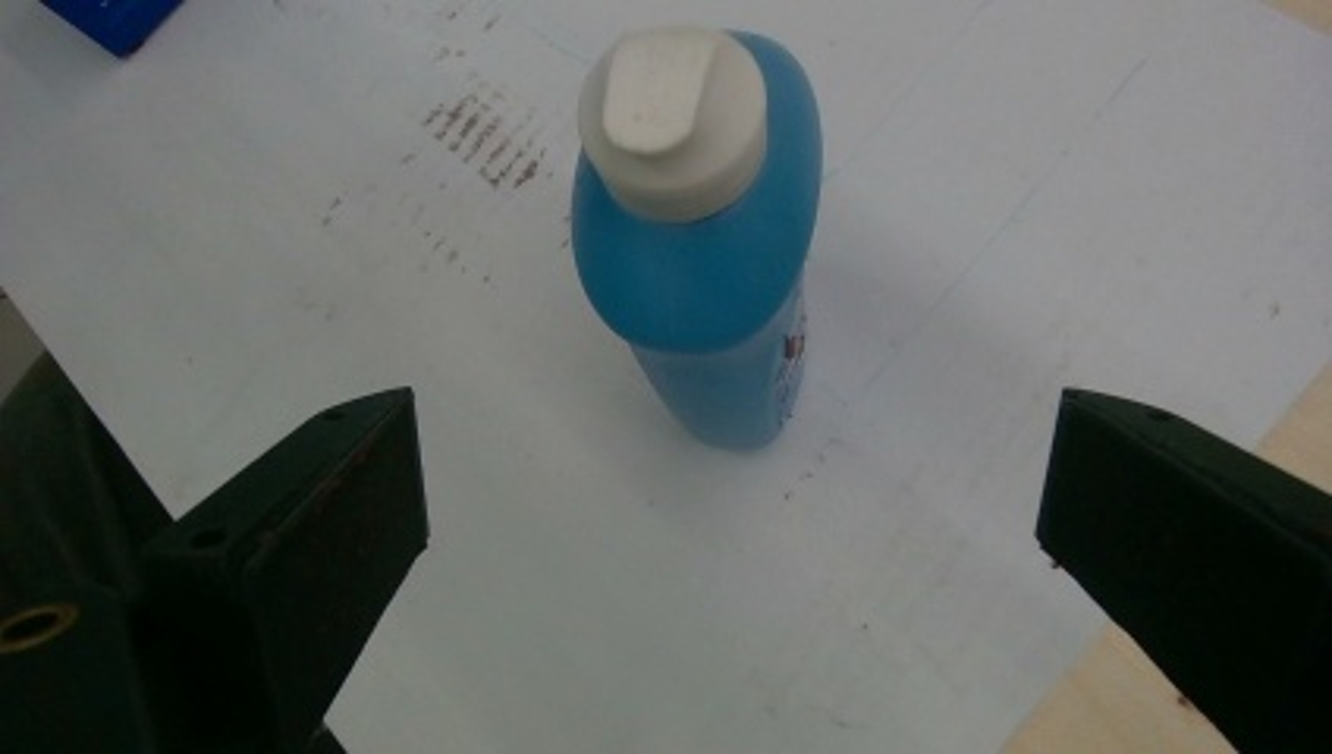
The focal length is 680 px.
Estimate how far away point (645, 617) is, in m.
0.28
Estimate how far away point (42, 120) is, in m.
0.40
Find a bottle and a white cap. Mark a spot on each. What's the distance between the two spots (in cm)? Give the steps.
Bottle: pixel (702, 164), depth ~ 11.0 cm
White cap: pixel (673, 102), depth ~ 10.6 cm
Offset in the image plane ~ 1.0 cm
Depth offset = 11.0 - 10.6 = 0.4 cm
Total distance = sqrt(offset in the image plane**2 + depth offset**2) = sqrt(1.0**2 + 0.4**2) = 1.1 cm
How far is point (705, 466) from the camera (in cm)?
28.8
